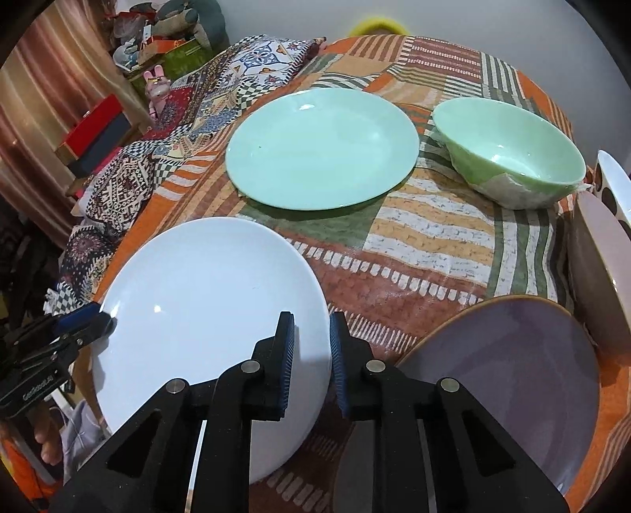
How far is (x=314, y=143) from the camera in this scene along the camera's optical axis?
21.5cm

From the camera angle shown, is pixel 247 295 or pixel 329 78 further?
pixel 329 78

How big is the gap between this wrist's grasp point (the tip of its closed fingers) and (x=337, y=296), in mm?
26

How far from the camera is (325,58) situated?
415 millimetres

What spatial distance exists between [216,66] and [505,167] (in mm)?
760

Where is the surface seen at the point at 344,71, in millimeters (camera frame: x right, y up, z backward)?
(70, 376, -369)

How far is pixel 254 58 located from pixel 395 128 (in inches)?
18.95

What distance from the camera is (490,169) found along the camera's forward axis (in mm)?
112

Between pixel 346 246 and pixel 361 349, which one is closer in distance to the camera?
pixel 361 349

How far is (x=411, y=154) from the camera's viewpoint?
17.6 centimetres

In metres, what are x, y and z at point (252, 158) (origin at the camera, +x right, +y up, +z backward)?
(-0.053, 0.099, -0.214)

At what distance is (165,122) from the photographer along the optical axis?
56.6 centimetres

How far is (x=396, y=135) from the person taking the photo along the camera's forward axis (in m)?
0.194

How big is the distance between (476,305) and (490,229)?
0.061 meters

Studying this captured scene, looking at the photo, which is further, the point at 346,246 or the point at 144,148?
the point at 144,148

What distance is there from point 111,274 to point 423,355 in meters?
0.309

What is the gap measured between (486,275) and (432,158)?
0.383 ft

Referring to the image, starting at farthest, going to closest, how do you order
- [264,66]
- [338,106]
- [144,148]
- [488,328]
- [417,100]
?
1. [144,148]
2. [264,66]
3. [417,100]
4. [338,106]
5. [488,328]

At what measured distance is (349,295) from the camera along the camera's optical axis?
140 millimetres

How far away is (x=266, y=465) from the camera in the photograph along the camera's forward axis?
84mm

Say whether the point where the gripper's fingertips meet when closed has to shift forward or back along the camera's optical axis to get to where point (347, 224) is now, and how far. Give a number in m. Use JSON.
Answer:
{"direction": "forward", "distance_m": 0.033}

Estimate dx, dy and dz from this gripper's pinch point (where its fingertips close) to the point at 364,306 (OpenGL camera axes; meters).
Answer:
(0.031, 0.012, -0.007)

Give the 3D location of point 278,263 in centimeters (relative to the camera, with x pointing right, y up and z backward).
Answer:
(-1.8, 0.0, -14.3)

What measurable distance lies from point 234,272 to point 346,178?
0.364ft

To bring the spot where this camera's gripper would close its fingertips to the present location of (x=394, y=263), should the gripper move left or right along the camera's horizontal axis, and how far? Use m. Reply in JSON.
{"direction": "right", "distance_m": 0.050}

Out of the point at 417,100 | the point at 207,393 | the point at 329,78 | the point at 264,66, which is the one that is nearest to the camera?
the point at 207,393

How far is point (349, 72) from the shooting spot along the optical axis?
365 mm
